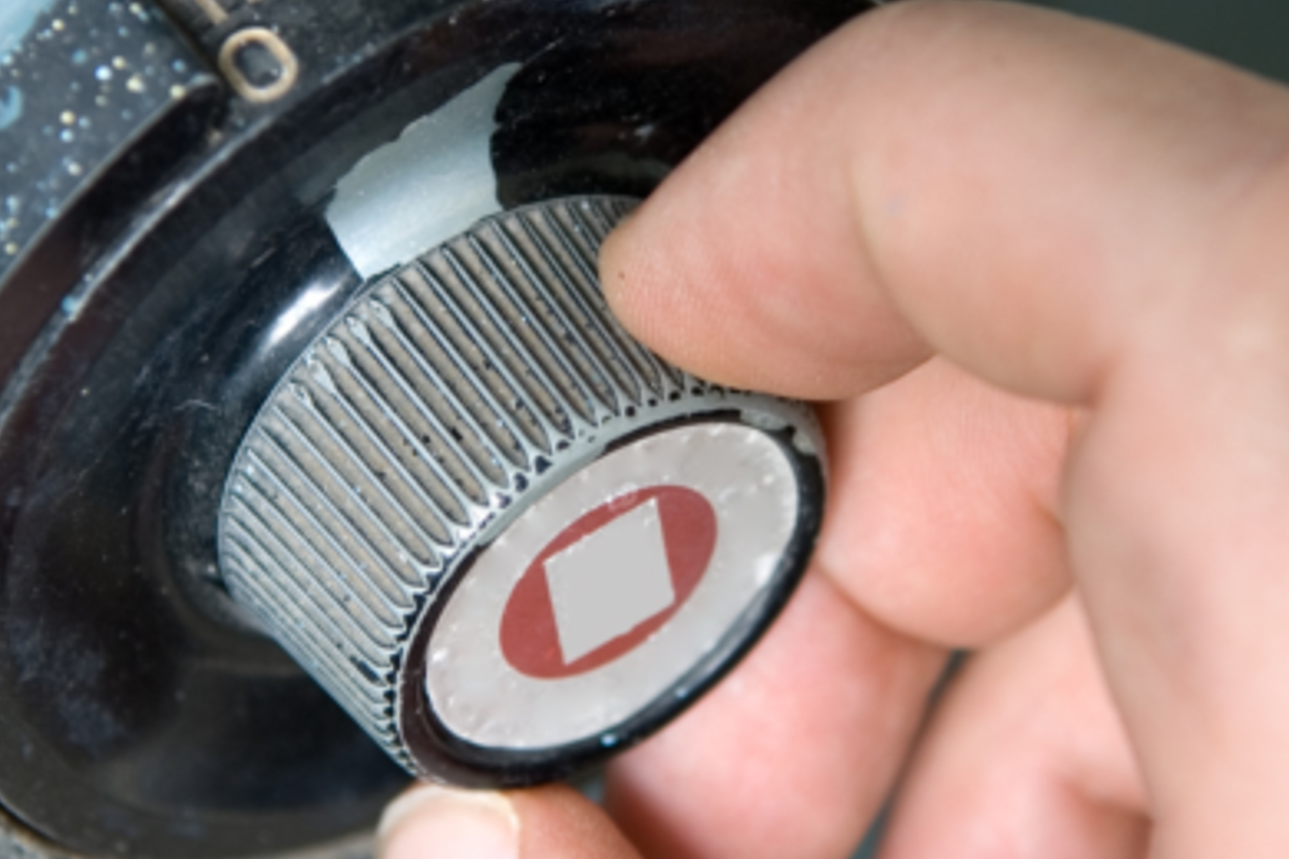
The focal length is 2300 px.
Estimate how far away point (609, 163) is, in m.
0.14
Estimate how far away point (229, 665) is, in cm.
14.9
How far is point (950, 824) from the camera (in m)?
0.19
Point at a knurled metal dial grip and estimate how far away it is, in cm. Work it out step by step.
Location: (510, 510)
Edge pixels: (226, 497), (814, 523)
Apparent span = √((814 - 226)² + (523 - 497)²) = 589 px
Actual span ≈ 3.4 cm
Depth = focal length · actual span / apparent span = 2300 · 3.4 / 589 = 13.3 cm
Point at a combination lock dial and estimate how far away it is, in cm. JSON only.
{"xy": [266, 292], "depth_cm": 12.7}
